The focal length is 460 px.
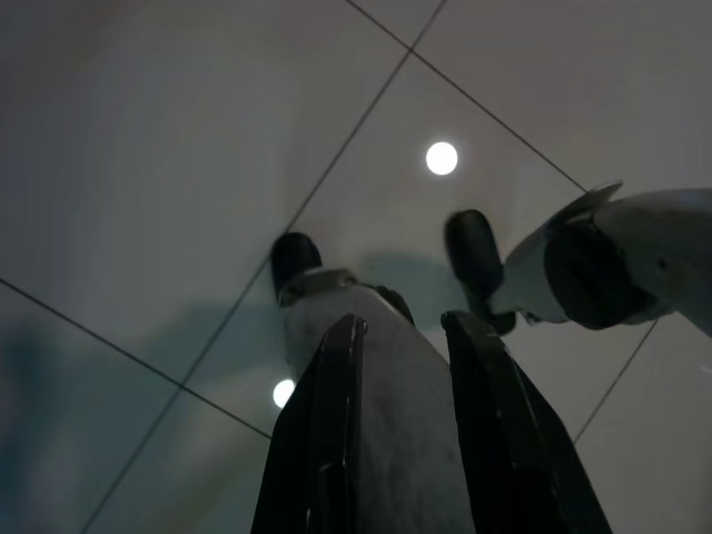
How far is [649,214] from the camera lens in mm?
253

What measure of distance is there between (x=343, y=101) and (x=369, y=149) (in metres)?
0.073

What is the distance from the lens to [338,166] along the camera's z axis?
0.608m

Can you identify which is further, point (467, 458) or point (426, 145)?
point (426, 145)

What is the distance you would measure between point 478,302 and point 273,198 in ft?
1.029

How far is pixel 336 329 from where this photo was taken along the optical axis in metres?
0.101

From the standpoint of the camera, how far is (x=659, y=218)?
0.803 feet

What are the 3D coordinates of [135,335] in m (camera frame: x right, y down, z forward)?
(-0.291, 0.091, 0.586)

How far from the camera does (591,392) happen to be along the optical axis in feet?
2.260

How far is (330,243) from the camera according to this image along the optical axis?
613mm

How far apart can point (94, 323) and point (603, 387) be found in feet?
2.401

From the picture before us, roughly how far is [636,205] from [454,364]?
224 millimetres

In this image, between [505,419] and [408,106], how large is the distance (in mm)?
600

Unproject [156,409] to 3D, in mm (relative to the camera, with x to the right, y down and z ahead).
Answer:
(-271, 192, 601)

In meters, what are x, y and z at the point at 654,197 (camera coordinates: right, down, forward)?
(0.169, -0.039, 0.259)

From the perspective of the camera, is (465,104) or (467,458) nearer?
(467,458)

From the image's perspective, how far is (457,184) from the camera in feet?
2.098

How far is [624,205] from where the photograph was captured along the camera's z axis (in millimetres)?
277

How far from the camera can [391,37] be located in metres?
0.619

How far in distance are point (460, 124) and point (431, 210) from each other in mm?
129

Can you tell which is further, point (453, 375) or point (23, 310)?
point (23, 310)
